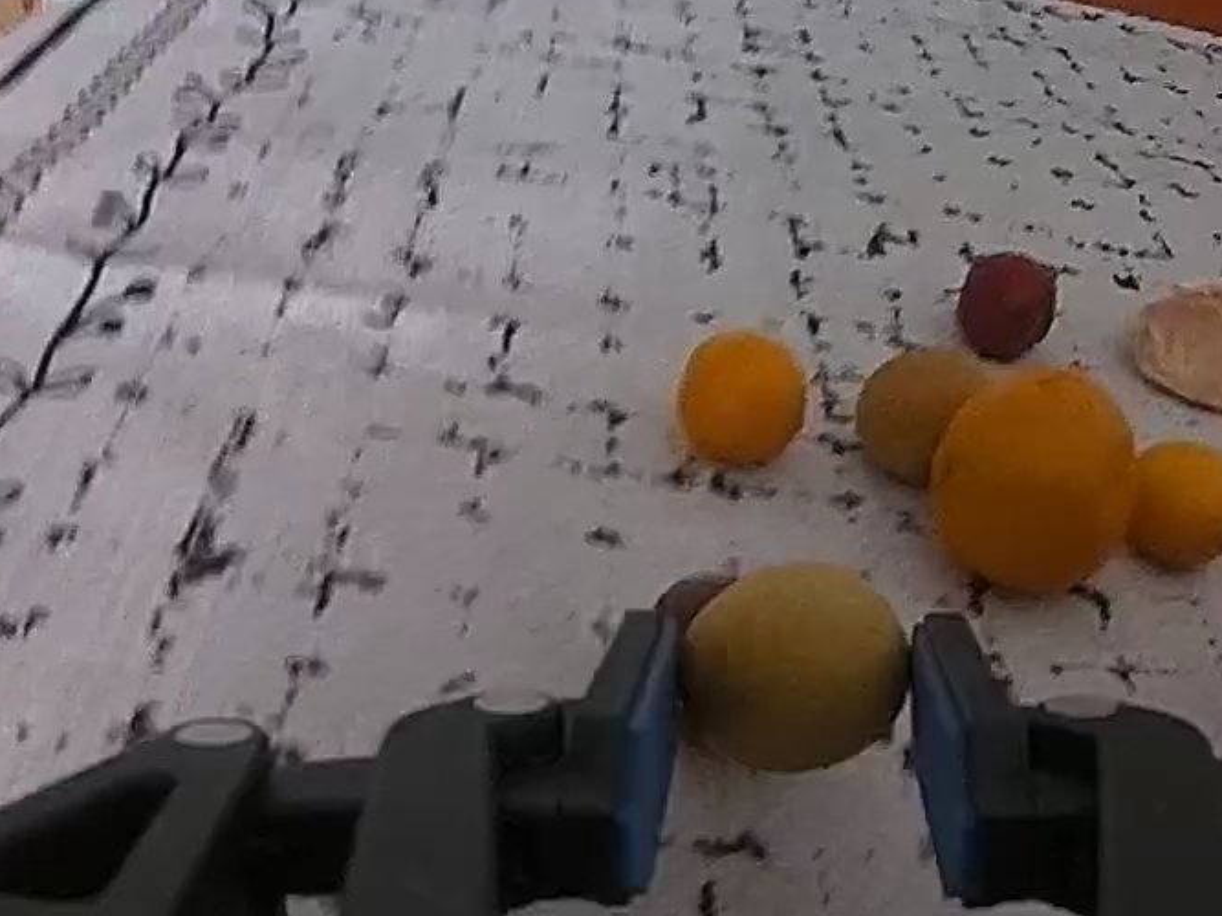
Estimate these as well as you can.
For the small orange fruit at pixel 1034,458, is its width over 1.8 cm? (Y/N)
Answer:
Y
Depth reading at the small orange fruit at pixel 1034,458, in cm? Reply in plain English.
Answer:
22.8 cm from the camera.
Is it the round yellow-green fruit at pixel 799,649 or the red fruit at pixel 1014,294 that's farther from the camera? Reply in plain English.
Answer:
I think the red fruit.
